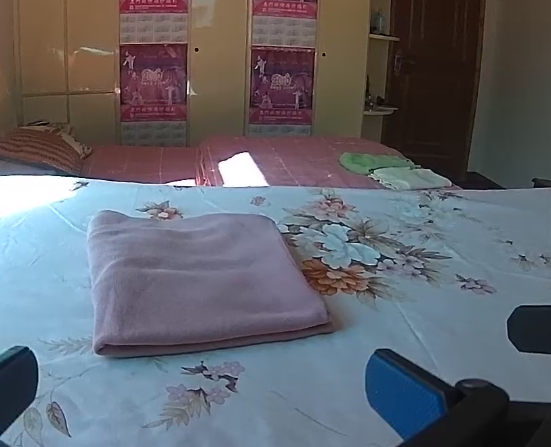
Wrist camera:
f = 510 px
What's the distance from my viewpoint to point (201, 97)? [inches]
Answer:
Approx. 110.5 in
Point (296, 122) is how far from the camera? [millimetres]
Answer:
Approx. 2983 mm
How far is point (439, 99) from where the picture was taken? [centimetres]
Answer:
Approx. 361.3 cm
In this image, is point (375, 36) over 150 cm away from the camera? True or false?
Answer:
True
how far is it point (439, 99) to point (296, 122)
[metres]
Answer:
Approx. 1.332 m
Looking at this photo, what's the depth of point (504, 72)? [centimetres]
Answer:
Approx. 340.1 cm
